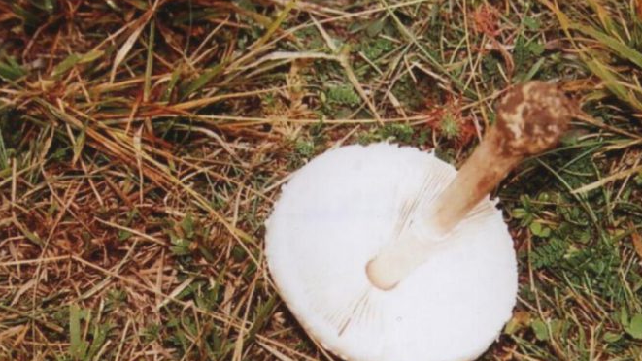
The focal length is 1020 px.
**Calculate the distance from the surface at (x=630, y=193) to the mushroom near (x=409, y=246). Answer in centimetres. Tell me briefly.**
That's roughly 10.6 cm.

**At what distance from the camera does the mushroom near (x=409, y=246) appear (centimetres)? Tell me briefly.**
The depth is 39.4 cm.

**Can you tell how far the mushroom stem is from the camera (centimetres)? Tell me briefly.**
It's about 36.2 cm away.

**Find the distance between the mushroom stem near (x=479, y=175) and the surface at (x=397, y=270). Answer in centimetres. Tell me briefly.**
Around 5.8 cm.

**Does the surface at (x=397, y=270) fall at a range of less than 70 cm from the camera?**
Yes

